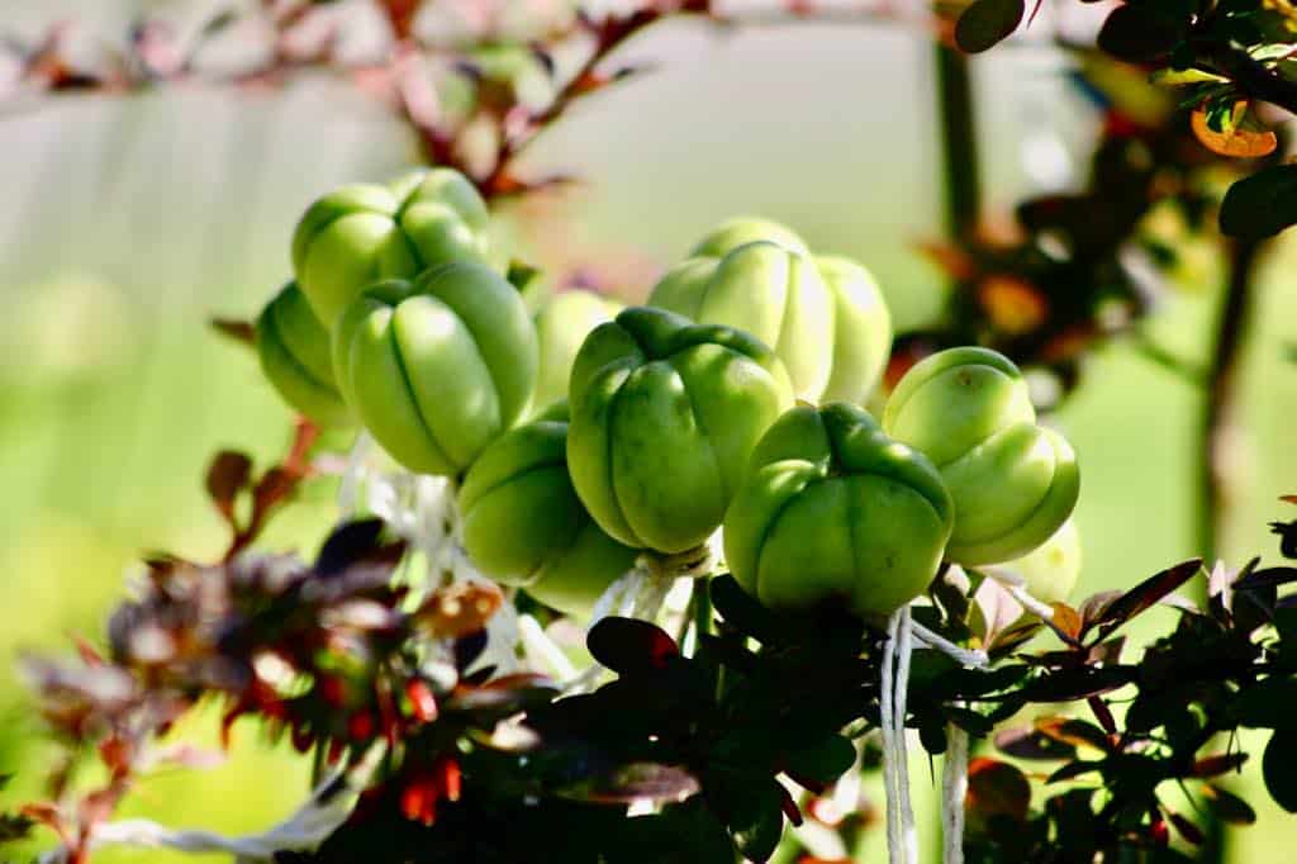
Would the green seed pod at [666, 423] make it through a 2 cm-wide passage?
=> no
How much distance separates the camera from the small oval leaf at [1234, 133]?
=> The estimated depth of the small oval leaf at [1234, 133] from the camera is 35 cm.
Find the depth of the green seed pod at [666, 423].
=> The green seed pod at [666, 423] lies at roughly 35 cm from the camera.
